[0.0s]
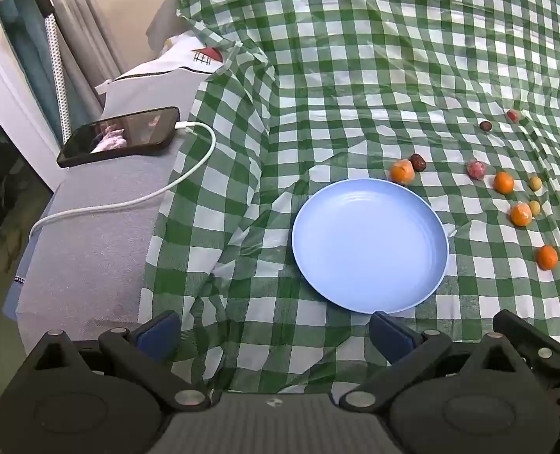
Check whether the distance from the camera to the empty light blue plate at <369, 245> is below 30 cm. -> No.
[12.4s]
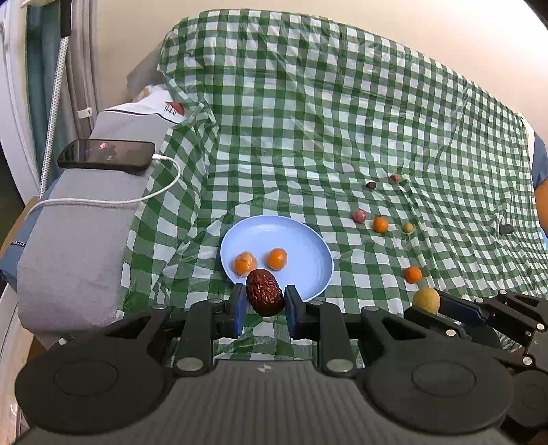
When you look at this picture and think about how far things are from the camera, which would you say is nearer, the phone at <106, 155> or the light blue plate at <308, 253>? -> phone
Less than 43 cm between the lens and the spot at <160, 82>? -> No.
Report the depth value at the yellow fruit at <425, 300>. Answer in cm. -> 16.6
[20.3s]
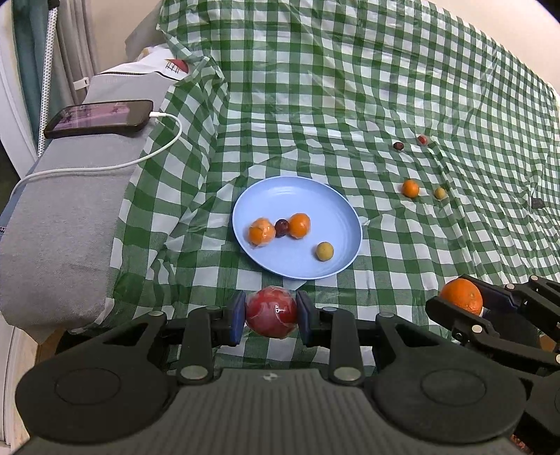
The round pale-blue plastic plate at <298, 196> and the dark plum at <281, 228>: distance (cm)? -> 9.4
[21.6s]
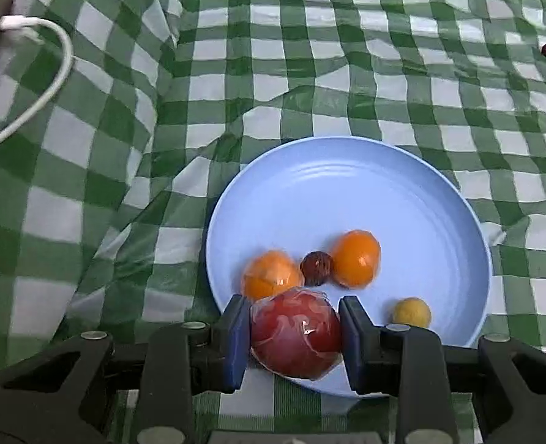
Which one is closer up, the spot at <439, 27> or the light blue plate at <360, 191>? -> light blue plate at <360, 191>
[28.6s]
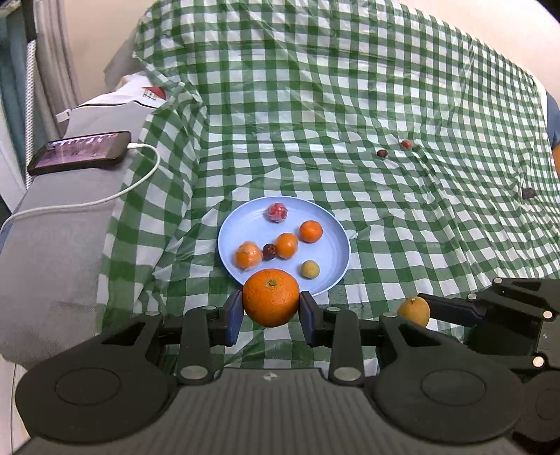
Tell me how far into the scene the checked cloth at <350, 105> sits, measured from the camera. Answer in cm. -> 63.7
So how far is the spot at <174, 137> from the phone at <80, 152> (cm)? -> 20.1
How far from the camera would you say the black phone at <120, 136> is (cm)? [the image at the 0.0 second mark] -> 29.4
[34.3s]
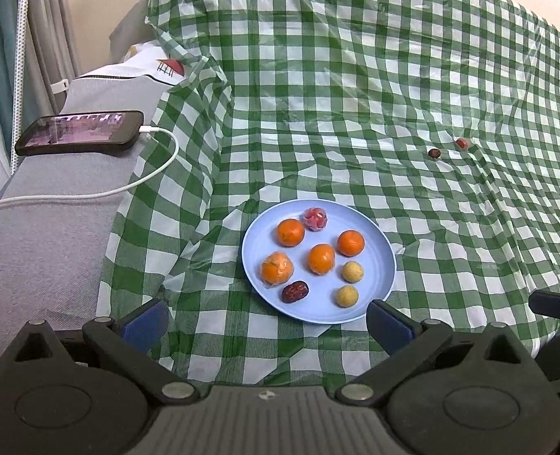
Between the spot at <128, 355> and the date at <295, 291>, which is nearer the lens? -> spot at <128, 355>
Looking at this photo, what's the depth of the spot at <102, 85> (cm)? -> 37.6
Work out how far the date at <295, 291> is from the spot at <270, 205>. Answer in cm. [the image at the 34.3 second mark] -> 16.5
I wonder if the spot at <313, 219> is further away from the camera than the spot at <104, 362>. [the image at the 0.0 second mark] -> Yes.
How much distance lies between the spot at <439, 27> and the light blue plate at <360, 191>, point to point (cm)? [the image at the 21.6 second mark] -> 27.3
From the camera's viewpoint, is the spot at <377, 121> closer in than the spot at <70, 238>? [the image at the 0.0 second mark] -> No.
